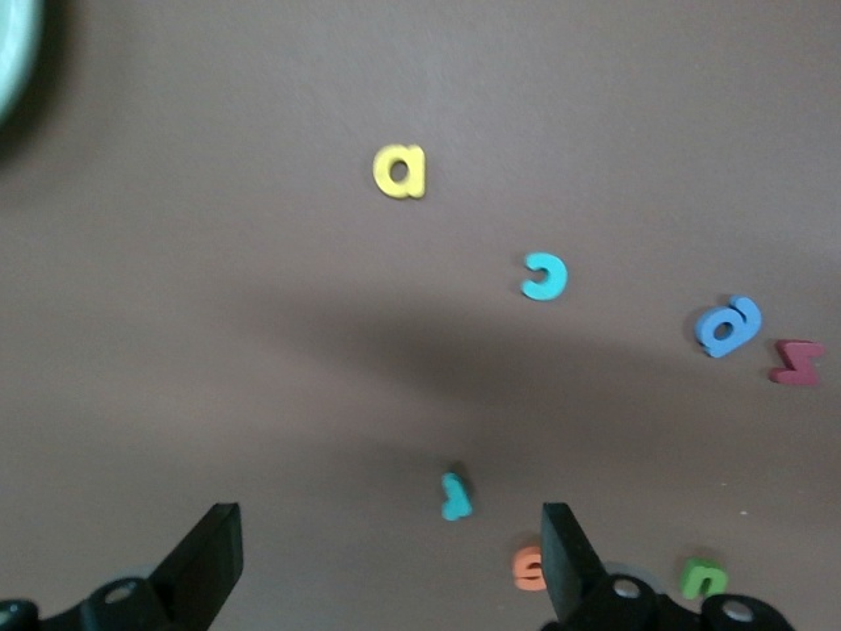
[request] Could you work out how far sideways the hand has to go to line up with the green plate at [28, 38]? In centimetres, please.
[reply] left: 16.5
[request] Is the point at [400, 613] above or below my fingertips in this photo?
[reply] below
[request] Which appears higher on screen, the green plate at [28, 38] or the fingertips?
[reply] the green plate at [28, 38]
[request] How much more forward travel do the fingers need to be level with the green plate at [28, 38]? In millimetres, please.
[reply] 76
